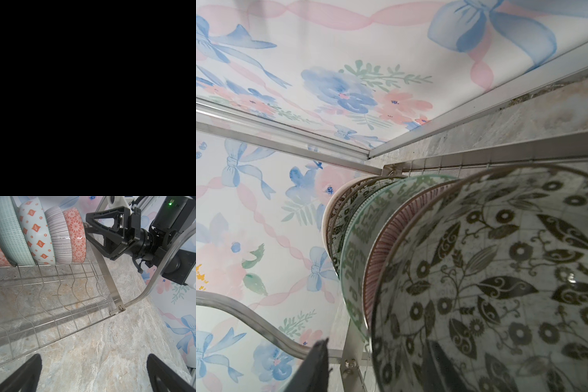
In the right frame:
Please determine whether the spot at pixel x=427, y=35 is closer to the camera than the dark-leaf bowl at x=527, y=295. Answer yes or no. no
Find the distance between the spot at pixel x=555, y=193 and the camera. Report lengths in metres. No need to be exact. 0.11 m
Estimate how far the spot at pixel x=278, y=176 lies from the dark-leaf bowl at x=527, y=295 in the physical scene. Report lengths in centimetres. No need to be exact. 81 cm
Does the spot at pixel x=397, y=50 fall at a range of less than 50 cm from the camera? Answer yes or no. yes
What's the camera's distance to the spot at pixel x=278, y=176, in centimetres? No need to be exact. 82 cm
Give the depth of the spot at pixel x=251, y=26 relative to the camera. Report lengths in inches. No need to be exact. 13 in
